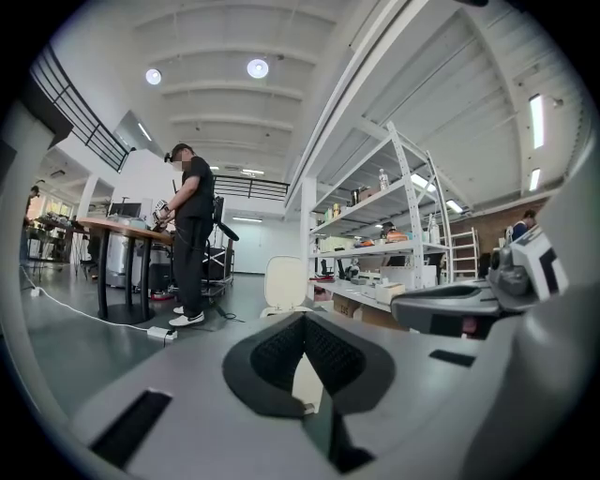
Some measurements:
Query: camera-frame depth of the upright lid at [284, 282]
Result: approximately 61.3 cm
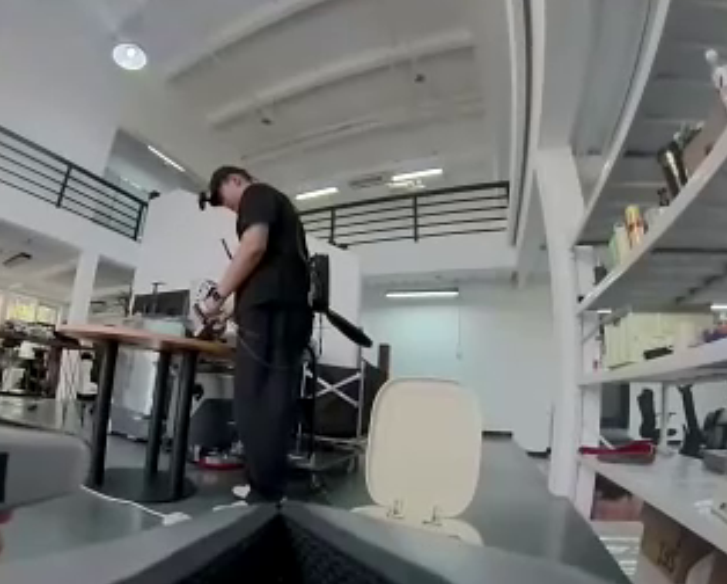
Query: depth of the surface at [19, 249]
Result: approximately 438.3 cm
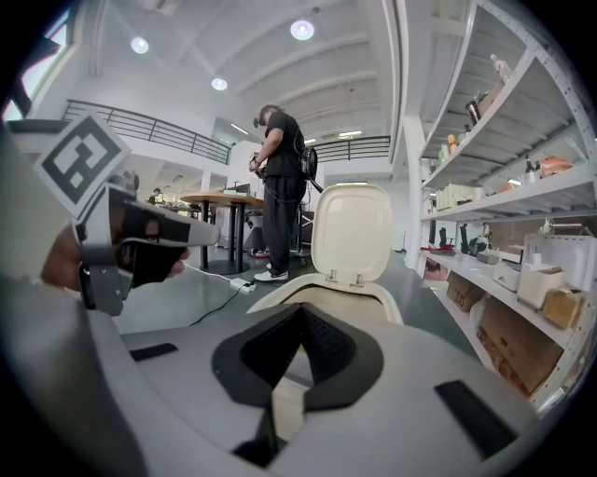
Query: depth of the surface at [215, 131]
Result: approximately 456.2 cm
